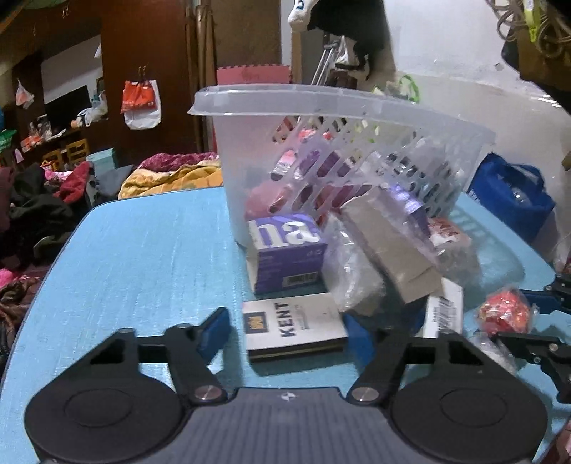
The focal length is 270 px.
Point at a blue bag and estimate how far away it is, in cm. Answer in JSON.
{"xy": [502, 187], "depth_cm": 49.9}
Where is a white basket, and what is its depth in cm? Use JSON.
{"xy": [427, 150], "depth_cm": 18.6}
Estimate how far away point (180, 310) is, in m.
0.17
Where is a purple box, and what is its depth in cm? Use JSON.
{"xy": [288, 247], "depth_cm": 16.2}
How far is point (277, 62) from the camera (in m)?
2.24
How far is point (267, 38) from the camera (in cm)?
203.9
